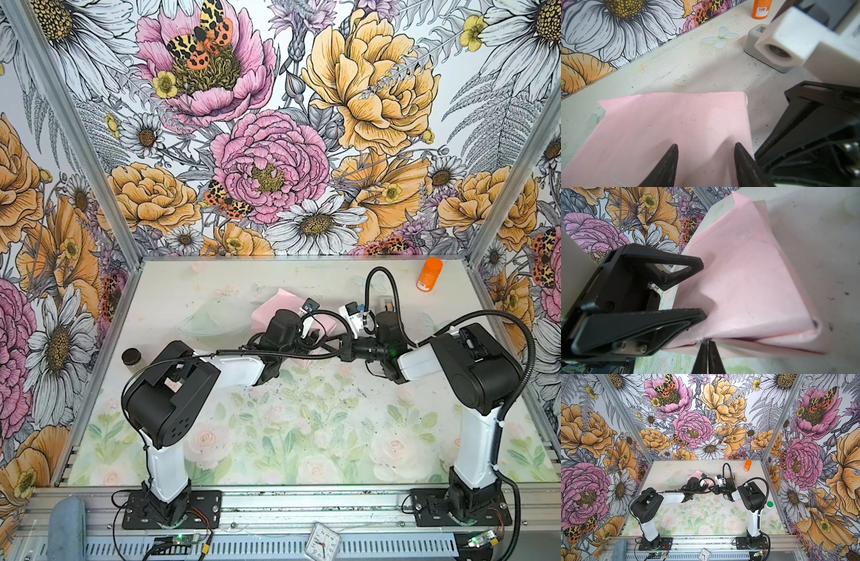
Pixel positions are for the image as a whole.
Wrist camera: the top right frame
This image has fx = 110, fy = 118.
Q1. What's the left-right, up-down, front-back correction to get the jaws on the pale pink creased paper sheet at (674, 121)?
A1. 3.6cm left, 0.5cm up, 3.1cm forward

